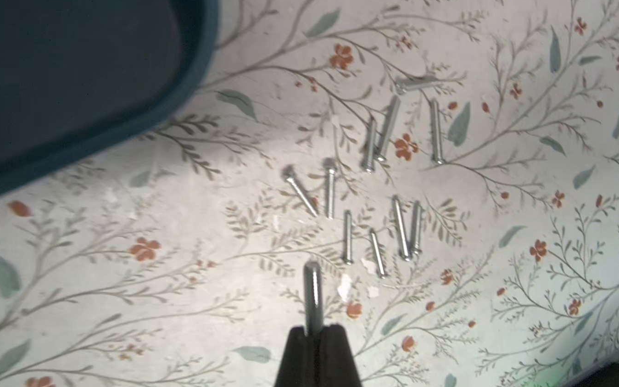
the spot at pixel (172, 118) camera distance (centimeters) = 16.9
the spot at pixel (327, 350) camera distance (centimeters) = 8.5
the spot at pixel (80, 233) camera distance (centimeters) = 16.6
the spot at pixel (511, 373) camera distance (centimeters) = 27.6
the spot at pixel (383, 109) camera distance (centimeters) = 20.4
